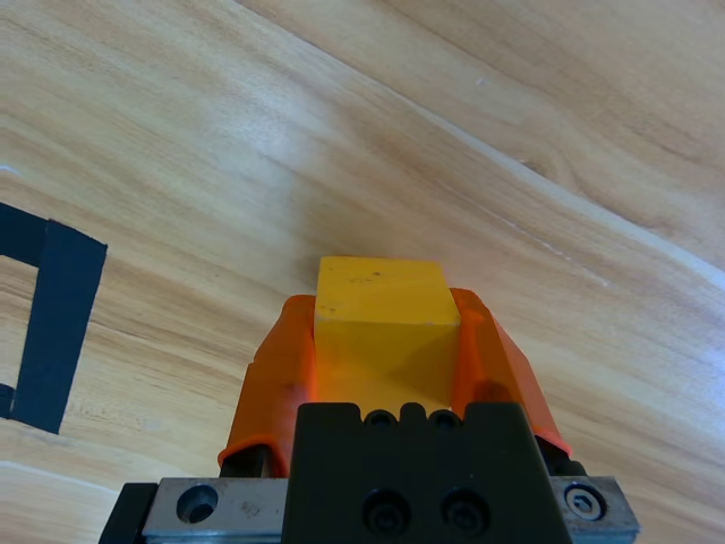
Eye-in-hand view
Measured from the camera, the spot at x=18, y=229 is 5.8 inches away.
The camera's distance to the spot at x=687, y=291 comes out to 6.6 inches.
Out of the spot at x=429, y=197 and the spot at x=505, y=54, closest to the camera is the spot at x=505, y=54.
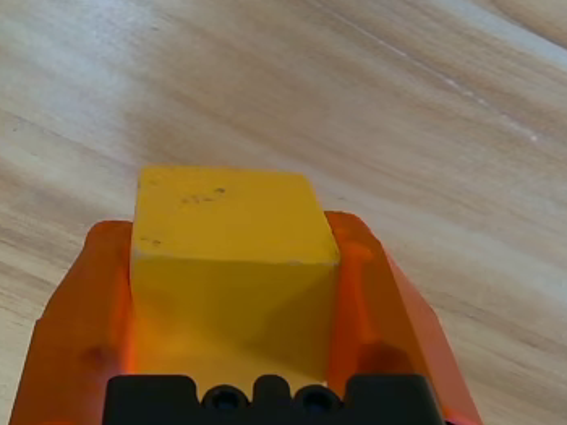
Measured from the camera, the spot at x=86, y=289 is 4.5 inches away.
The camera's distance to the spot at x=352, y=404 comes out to 3.2 inches.
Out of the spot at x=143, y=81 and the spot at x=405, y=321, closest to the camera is the spot at x=405, y=321.
